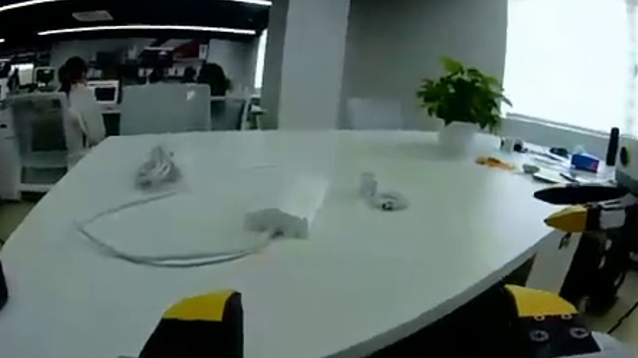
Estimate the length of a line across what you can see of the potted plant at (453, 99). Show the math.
Physical size ≈ 30.5 cm
Opposite edges: (430, 79), (489, 131)
Size in pixels = √((489 − 430)² + (131 − 79)²) = 79 px
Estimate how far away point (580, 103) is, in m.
1.853
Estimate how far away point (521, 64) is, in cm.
223.7
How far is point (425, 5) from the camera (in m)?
3.028
